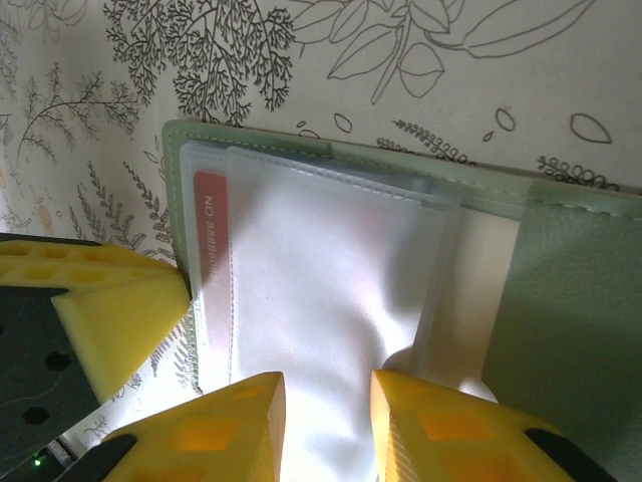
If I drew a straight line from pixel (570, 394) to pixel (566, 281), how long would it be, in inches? My estimate is 0.9 inches.
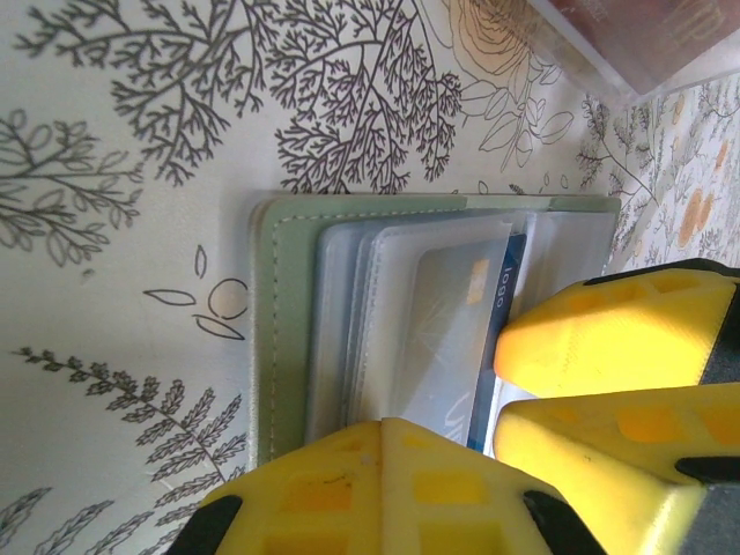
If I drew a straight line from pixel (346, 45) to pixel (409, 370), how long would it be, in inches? My estimate is 2.6 inches.
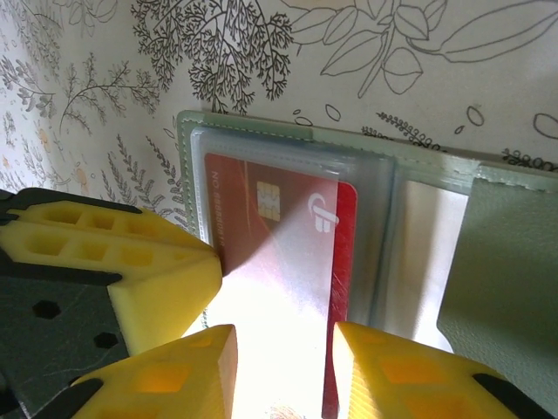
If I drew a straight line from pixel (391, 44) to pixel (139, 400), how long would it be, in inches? My estimate is 3.5 inches.
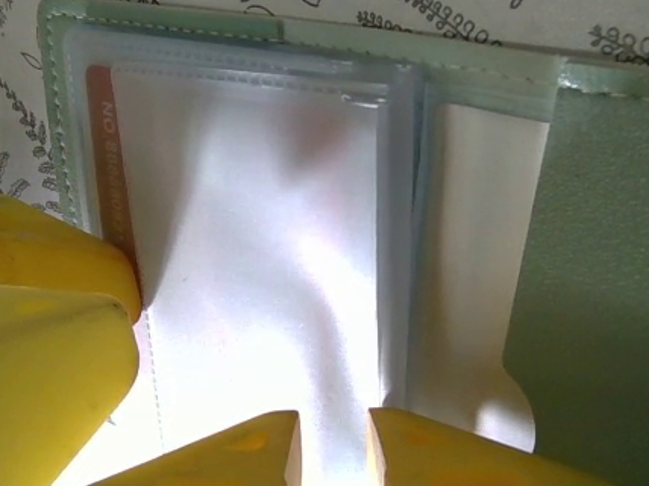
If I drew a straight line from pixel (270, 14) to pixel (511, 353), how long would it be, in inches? My estimate is 2.5 inches.
